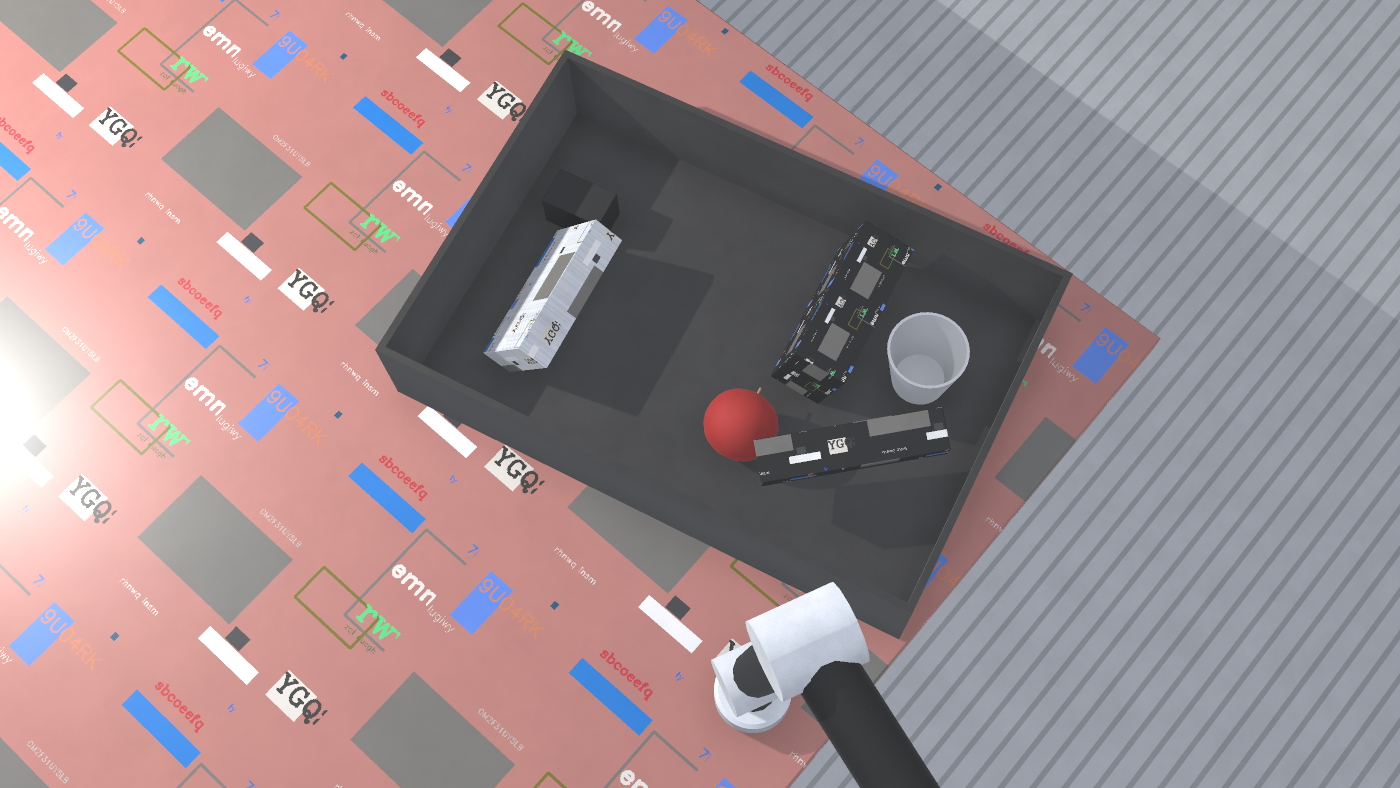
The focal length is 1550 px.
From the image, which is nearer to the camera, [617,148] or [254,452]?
[254,452]

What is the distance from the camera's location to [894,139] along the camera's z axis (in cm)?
251.3

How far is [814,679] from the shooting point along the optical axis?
3.343 feet

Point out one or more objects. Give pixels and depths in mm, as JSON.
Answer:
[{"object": "box", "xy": [842, 313], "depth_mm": 1601}]

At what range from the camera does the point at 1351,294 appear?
240.5 cm

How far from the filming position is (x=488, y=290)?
1728mm

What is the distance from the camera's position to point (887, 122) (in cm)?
252.4

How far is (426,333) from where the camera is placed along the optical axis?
5.479 ft

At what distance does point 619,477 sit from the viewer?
1.555 meters

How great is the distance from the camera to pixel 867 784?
39.91 inches

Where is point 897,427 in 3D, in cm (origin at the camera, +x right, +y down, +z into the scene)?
(19.8, 3.4, 155.2)

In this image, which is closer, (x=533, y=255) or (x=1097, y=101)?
(x=533, y=255)

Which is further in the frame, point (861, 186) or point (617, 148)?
point (617, 148)

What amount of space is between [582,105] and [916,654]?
939 millimetres

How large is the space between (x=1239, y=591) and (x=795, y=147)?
3.246 ft

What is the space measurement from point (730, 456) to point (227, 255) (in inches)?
24.55

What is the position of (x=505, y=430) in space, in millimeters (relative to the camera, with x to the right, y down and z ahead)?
(-202, 38, 1611)

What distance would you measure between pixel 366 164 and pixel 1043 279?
0.778 m
